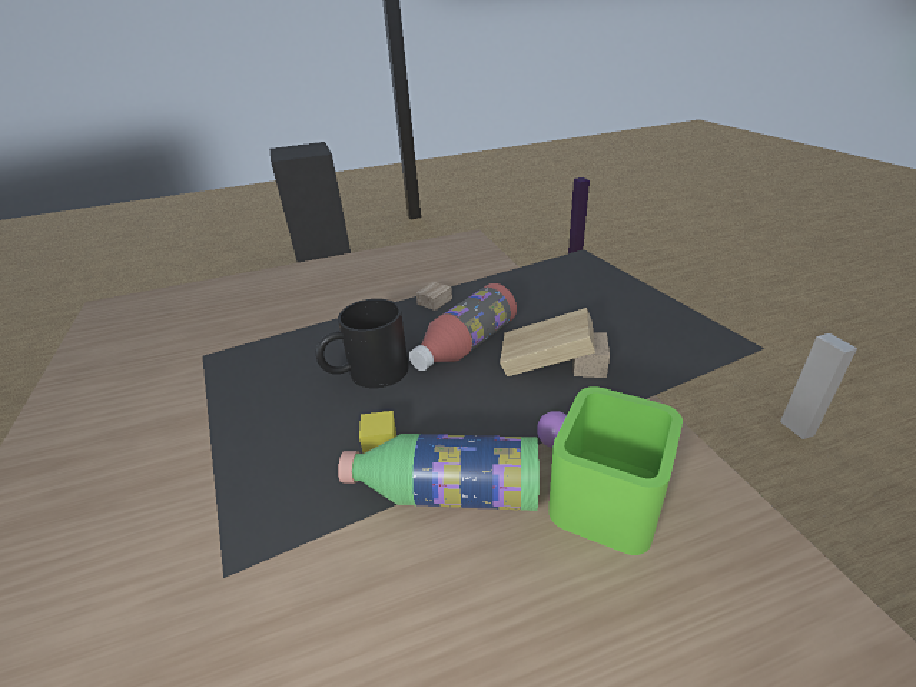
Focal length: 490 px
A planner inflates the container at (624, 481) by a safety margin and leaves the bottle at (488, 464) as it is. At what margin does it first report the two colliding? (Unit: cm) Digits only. 1
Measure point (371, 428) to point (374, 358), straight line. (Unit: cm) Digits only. 11
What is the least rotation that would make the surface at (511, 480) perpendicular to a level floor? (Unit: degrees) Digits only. 38
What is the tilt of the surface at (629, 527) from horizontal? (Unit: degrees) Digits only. 90
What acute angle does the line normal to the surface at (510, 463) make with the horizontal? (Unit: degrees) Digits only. 64
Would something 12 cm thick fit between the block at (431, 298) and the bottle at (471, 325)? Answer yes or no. no
